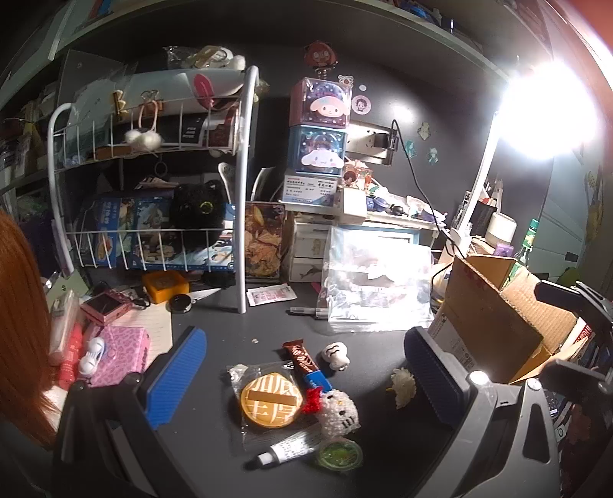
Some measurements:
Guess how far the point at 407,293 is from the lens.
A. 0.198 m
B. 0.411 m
B. 0.411 m
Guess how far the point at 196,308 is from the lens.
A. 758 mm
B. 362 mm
B. 362 mm
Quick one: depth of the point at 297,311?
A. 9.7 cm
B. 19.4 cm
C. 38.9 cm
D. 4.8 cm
C. 38.9 cm
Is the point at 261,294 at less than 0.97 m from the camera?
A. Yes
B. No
A. Yes
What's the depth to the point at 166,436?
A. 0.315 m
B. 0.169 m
B. 0.169 m
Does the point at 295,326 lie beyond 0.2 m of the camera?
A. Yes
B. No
A. Yes
